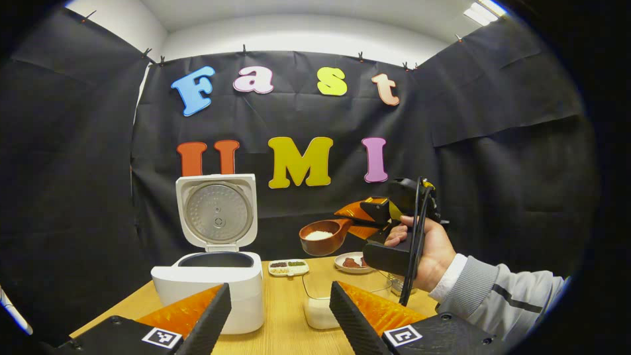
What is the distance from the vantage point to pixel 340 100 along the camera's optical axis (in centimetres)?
115.0

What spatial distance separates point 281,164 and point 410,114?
93.0 centimetres

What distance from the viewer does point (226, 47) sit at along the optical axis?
104.4 centimetres

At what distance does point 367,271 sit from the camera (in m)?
0.67

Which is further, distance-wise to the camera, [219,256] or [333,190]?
[333,190]

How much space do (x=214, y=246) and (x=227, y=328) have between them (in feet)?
0.97

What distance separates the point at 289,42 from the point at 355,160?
1.01m

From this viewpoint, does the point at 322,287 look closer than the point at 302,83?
Yes

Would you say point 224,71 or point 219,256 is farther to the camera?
point 224,71

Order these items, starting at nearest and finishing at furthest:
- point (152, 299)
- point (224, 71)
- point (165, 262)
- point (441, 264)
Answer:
point (441, 264), point (152, 299), point (165, 262), point (224, 71)

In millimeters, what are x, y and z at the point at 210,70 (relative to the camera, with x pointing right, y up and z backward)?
(-573, 729, -978)

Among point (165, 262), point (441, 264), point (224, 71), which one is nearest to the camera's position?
point (441, 264)

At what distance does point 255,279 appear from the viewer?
32.7 centimetres

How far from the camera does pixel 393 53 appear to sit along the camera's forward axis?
133.8 cm

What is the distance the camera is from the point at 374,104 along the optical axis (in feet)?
3.91

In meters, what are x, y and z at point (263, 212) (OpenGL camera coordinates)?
(-0.257, -0.200, -1.021)

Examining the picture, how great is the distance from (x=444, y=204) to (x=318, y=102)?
98.4cm

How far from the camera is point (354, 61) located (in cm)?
121.3

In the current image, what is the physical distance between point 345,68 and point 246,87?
24.90 inches

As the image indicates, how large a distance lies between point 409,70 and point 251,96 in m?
1.18

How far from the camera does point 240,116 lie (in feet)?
3.30

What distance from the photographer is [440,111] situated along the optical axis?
1138 millimetres

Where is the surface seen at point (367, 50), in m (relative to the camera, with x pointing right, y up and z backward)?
(0.430, 1.089, -1.290)
